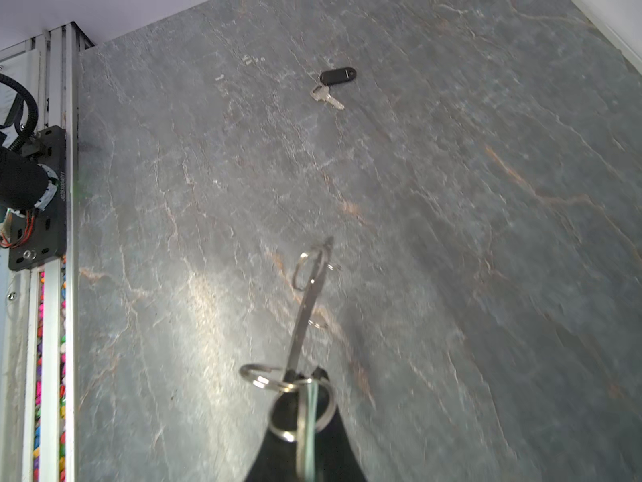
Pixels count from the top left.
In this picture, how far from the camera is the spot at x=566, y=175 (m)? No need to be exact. 0.30 m
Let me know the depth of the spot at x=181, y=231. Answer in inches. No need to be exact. 13 in
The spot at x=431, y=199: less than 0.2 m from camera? no
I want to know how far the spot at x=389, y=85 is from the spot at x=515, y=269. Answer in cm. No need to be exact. 25 cm
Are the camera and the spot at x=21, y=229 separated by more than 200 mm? yes
